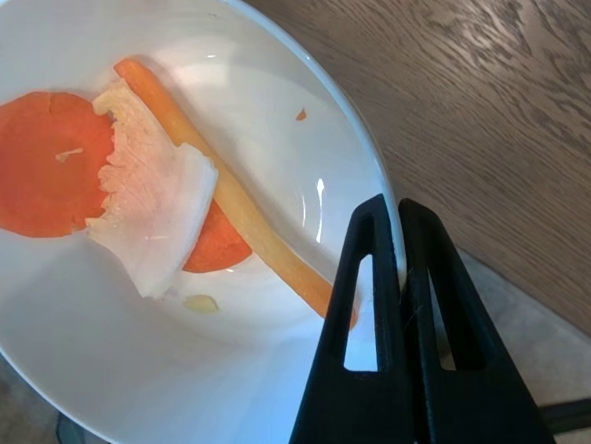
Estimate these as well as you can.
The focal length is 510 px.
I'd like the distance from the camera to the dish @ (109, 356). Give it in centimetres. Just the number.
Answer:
16.1
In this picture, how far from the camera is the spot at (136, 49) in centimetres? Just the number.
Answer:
13.9
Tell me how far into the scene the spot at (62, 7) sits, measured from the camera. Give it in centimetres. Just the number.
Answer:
11.8
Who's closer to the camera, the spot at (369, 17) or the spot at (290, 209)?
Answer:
spot at (290, 209)
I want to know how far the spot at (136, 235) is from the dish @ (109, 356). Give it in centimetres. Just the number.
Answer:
3.8
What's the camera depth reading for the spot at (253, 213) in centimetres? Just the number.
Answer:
14.9
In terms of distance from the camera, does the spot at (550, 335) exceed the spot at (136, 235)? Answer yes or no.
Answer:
yes
